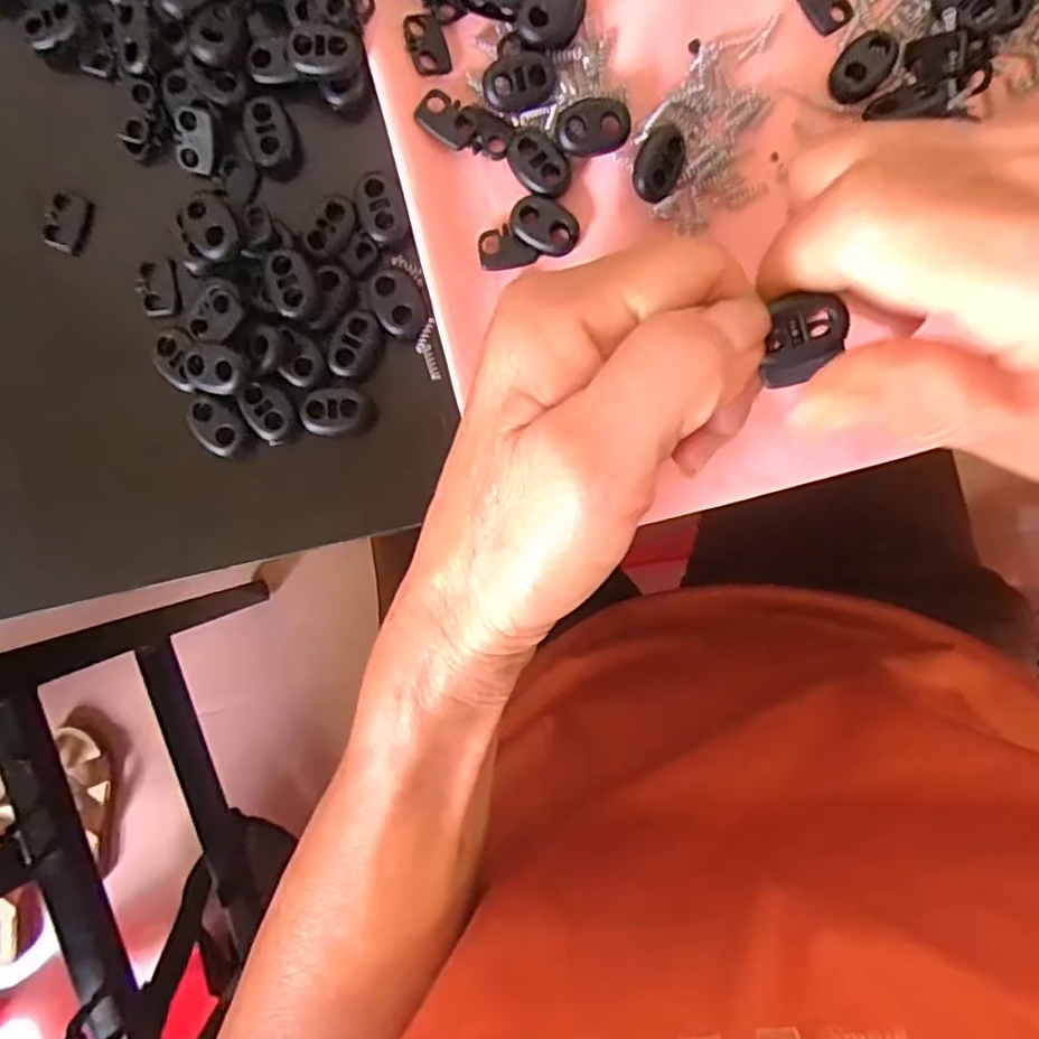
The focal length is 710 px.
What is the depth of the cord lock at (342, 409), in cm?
21.9
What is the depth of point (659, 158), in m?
0.204
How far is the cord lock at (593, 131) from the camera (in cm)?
20.9
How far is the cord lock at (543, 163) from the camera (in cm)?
21.2
